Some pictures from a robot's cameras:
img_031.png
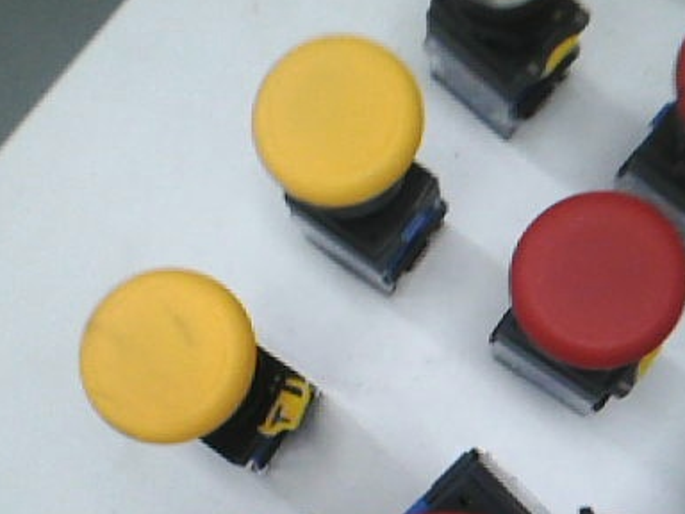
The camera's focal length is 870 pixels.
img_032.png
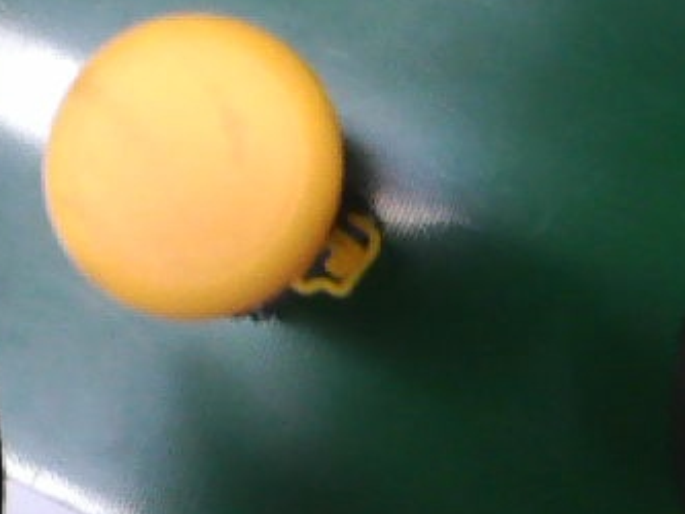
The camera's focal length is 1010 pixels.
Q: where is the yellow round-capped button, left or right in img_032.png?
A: Left.
